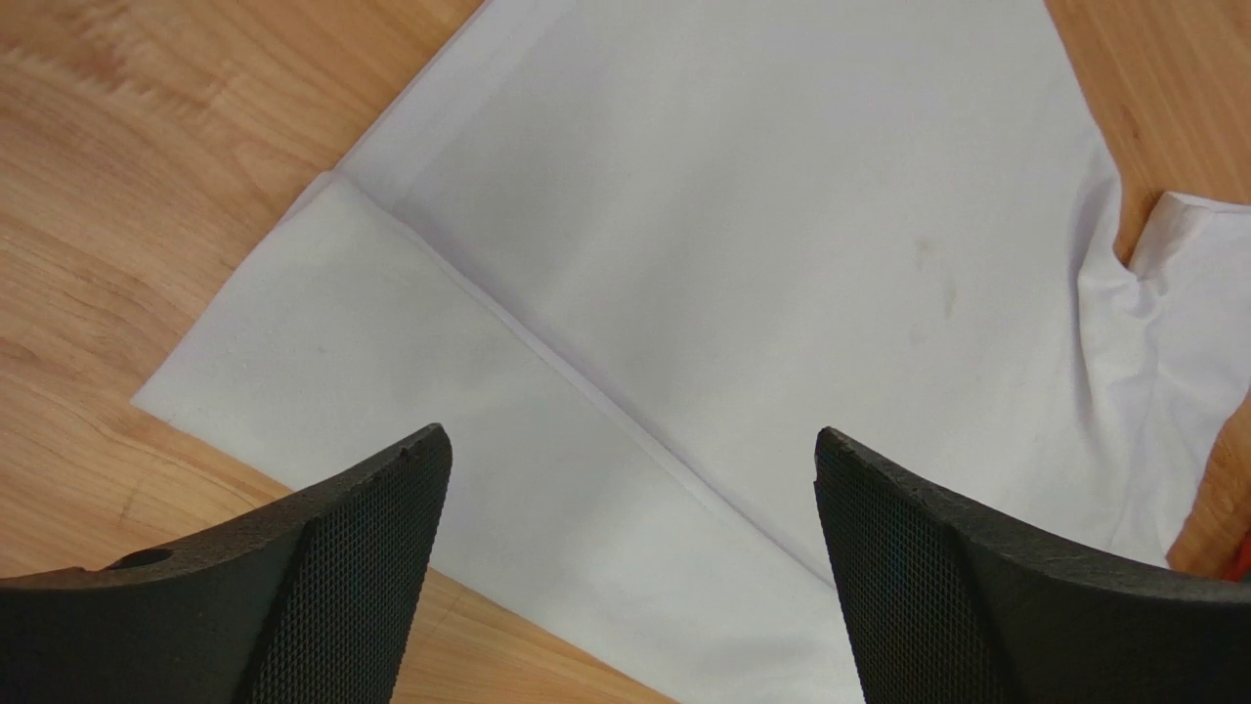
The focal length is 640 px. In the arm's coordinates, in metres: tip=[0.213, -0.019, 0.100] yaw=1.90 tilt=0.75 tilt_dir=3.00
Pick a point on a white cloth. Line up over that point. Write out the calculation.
White cloth: at (762, 201)
Spot straight below the gripper: (532, 356)
Gap right in the image ≈ 0.097 m
Gap up in the image ≈ 0.057 m
Image right, in the arm's axes = (cos(yaw), sin(yaw)) = (cos(1.90), sin(1.90)) = (-0.323, 0.946)
Image up, in the arm's axes = (-sin(yaw), cos(yaw)) = (-0.946, -0.323)
Move = gap right × image right + gap up × image up = 0.097 × (-0.323, 0.946) + 0.057 × (-0.946, -0.323) = (-0.085, 0.073) m
Target = tip + move = (0.213, -0.019) + (-0.085, 0.073) = (0.128, 0.054) m
Distance to move = √((-0.085)² + 0.073²) = 0.112 m
Lined up already (within 0.02 m)? 0.112 ≥ 0.02, so no
